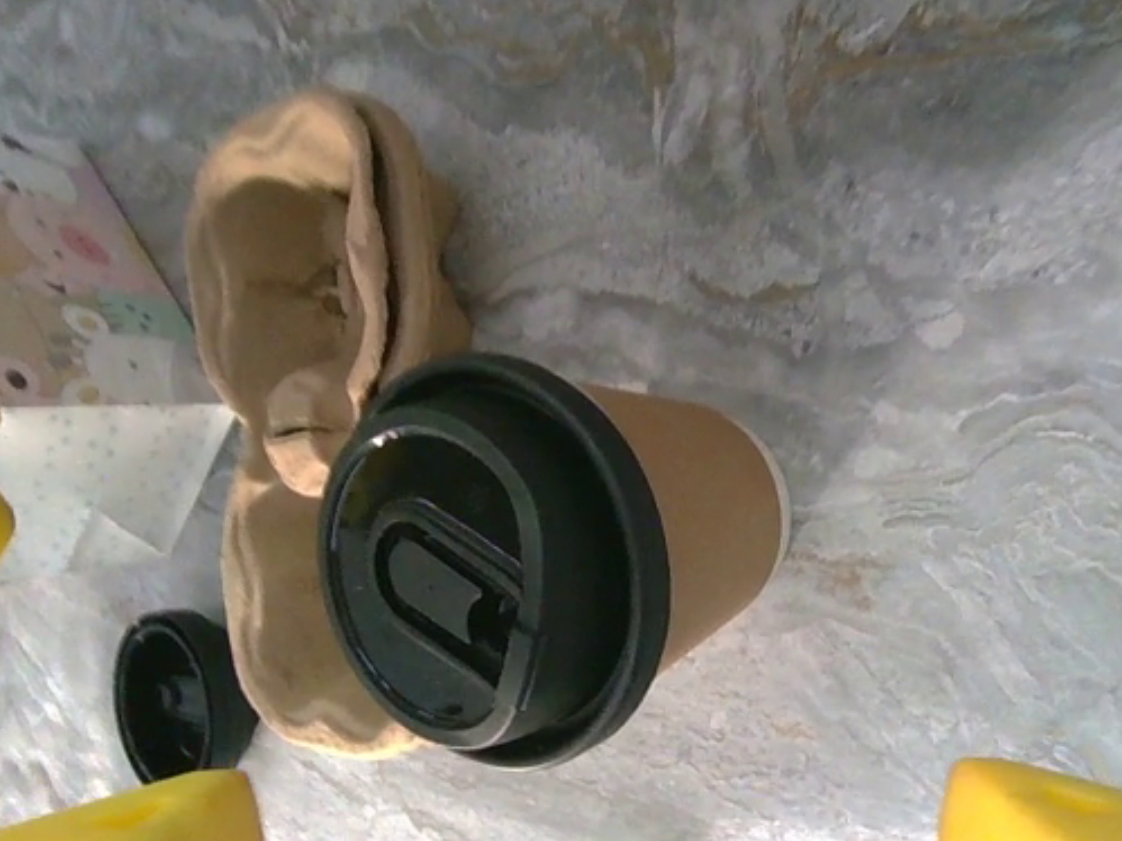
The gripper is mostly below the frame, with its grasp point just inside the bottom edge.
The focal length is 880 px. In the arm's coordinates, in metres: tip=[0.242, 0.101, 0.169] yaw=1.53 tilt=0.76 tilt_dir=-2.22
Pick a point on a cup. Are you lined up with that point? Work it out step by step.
Cup: pixel (543, 543)
Where the gripper would land if it went straight down: (985, 590)
Error right in the picture ≈ -0.045 m
Error up in the picture ≈ 0.021 m
Picture right, in the arm's axes = (cos(yaw), sin(yaw)) = (cos(1.53), sin(1.53)) = (0.041, 0.999)
Picture up, in the arm's axes = (-sin(yaw), cos(yaw)) = (-0.999, 0.041)
Move = error right · picture right + error up · picture up = -0.045 · (0.041, 0.999) + 0.021 · (-0.999, 0.041) = (-0.023, -0.044) m
Target = tip + move = (0.242, 0.101) + (-0.023, -0.044) = (0.219, 0.057) m
Distance to move = √((-0.023)² + (-0.044)²) = 0.050 m
Lined up (within 0.02 m)? 0.050 ≥ 0.02, so no
